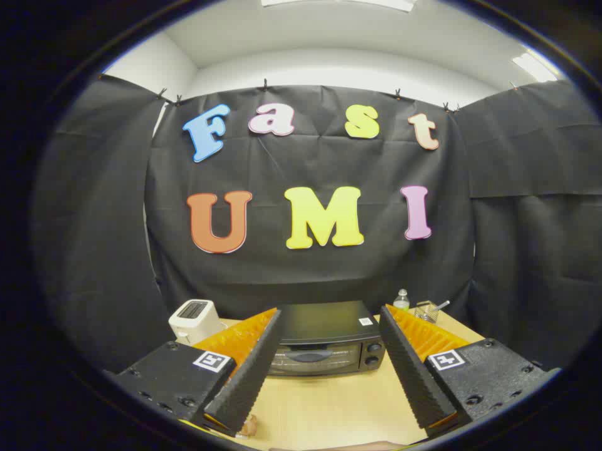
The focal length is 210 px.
Any idea how far the toaster oven at (327, 341) is from the white toaster at (194, 319)? [mm]
~427 millimeters.
What's the camera depth reading for the small bottle at (402, 300)? [mm]
~605 millimeters.
How far does the point at (277, 265) lie from the point of view of this shot? [mm]
~866 millimeters.
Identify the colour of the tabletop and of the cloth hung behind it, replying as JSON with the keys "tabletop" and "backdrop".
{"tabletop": "light tan", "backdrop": "black"}
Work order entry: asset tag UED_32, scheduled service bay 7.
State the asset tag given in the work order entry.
The asset tag is UED_32.
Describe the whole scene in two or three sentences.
A fisheye view looks past two dark gripper fingers with orange parts towards a light tabletop holding a black toaster oven, a white appliance and a small clear bottle. Behind the table, black cloth is hung up as a backdrop, with large colourful letters on it spelling "Fast UMI".
Between the white toaster at (194, 319) and the point at (249, 333), which is further from where the shot was taken?
The white toaster at (194, 319).
